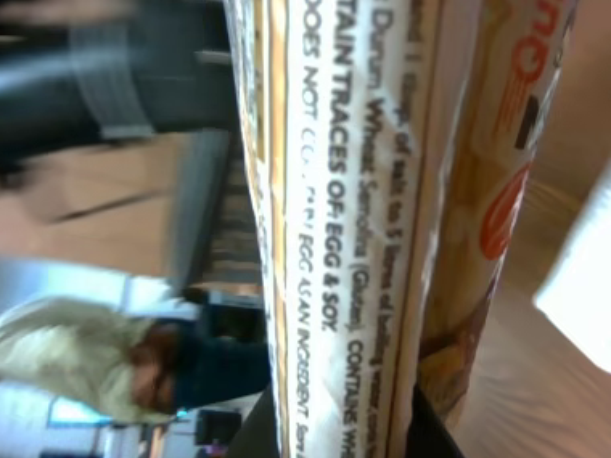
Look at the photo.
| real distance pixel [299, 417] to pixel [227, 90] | 186 millimetres. |
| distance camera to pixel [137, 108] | 236 millimetres. |
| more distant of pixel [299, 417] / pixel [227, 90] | Pixel [227, 90]. |
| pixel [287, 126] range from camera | 50 millimetres. |
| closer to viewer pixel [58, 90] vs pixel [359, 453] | Pixel [359, 453]. |
